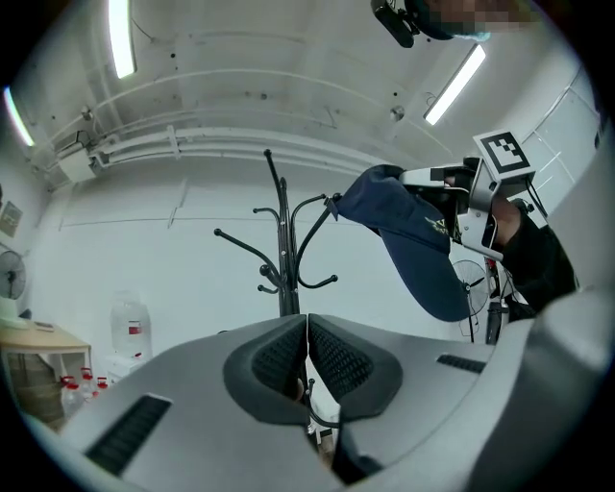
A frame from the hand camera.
1. More than 2.6 feet between the camera and the stand seen at (285, 260)? Yes or no?
no
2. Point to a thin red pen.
This image doesn't seem to have a thin red pen in it.
